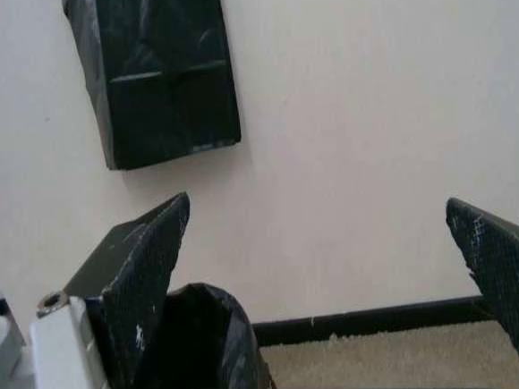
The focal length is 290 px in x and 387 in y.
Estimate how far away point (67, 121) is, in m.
0.601
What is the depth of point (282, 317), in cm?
71.4
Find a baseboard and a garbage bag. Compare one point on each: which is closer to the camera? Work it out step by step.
Baseboard: pixel (470, 309), depth ≈ 66.4 cm
Garbage bag: pixel (152, 44), depth ≈ 50.0 cm
Comparison: 50.0 < 66.4
Closer: garbage bag
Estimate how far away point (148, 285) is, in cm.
8.5
